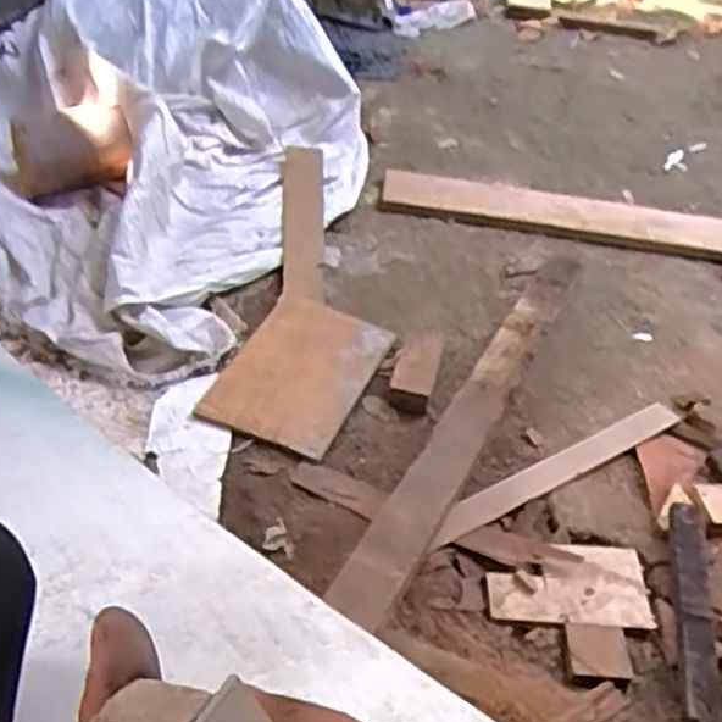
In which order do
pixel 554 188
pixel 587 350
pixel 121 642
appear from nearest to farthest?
pixel 121 642 → pixel 587 350 → pixel 554 188

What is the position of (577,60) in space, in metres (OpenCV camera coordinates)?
(0.492, -0.687, 2.205)

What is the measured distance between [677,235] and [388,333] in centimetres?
57.8

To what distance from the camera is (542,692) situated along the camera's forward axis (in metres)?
0.925

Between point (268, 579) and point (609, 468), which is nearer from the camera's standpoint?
point (268, 579)

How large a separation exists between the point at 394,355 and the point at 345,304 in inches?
5.16

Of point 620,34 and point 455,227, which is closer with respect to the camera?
point 455,227

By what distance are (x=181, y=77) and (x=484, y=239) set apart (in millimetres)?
607

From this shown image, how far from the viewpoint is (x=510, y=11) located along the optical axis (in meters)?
2.382

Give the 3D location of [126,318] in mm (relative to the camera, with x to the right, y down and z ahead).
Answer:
(-306, -55, 1175)

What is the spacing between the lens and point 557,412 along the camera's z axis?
4.039 ft

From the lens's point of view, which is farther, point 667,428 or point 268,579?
point 667,428

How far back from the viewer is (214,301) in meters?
1.263

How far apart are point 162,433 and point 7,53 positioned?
0.843 meters

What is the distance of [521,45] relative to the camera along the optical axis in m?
2.233

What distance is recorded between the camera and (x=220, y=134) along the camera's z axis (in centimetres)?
157.7

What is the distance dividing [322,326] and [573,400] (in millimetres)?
354

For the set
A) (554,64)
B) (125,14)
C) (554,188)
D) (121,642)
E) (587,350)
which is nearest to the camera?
(121,642)

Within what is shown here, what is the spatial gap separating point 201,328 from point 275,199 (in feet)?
1.224

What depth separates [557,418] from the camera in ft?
4.021

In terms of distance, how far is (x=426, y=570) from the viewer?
100.3 centimetres

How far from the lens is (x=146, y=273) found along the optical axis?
125.9cm

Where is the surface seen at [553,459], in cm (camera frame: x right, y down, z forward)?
(23.8, 12.4, 116.1)
